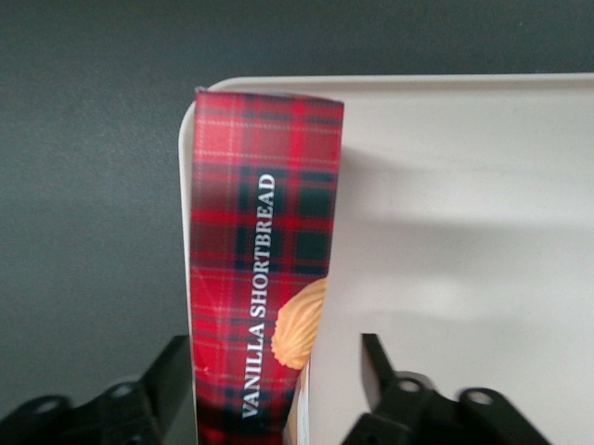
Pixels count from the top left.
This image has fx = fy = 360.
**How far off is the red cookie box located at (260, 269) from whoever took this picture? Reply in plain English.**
About 10.5 centimetres.

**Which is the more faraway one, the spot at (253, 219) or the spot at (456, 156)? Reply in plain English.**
That would be the spot at (456, 156).

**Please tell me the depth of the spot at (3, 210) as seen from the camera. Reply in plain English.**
It's 19.7 centimetres away.

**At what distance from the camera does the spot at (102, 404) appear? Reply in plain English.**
Around 10.4 centimetres.

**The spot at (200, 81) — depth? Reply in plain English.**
Estimated at 19.2 centimetres.

